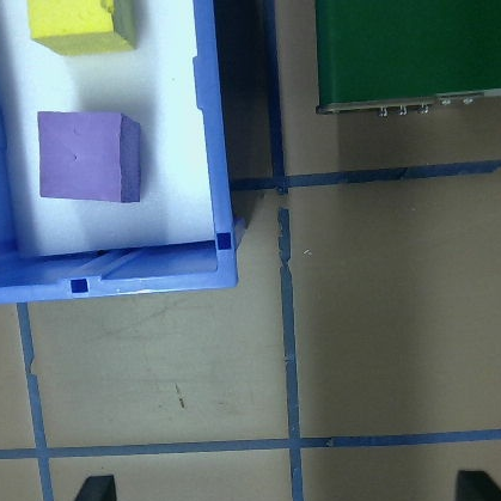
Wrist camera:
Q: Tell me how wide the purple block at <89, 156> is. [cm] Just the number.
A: 7.3
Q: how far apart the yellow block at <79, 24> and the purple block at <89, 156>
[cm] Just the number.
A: 8.6
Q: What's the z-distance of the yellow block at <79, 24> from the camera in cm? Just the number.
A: 37.1
